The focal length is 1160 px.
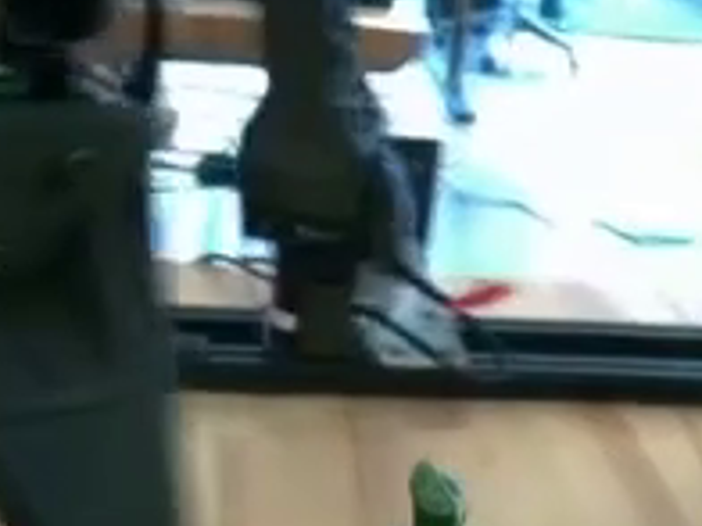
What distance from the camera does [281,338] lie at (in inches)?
26.59

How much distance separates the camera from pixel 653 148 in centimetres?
399.3

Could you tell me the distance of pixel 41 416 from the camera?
0.467 feet

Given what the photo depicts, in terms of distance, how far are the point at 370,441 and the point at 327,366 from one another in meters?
0.060

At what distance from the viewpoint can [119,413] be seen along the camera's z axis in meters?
0.148

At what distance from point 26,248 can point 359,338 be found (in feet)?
1.660

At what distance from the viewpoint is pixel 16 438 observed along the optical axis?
0.139m

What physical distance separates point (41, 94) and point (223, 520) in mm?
411

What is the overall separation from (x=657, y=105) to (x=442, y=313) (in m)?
3.962

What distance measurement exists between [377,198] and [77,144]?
463mm

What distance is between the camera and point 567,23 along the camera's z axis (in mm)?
4488

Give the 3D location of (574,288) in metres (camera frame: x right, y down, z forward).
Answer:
(0.154, 0.019, 0.812)

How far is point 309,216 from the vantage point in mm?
619

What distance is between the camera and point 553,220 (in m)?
3.387

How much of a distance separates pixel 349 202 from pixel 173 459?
1.517ft

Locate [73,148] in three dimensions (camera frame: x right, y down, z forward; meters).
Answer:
(-0.038, -0.015, 0.162)

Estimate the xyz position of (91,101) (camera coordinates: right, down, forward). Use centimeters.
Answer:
(-3.6, -2.2, 16.4)

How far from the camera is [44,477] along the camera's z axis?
5.38 inches
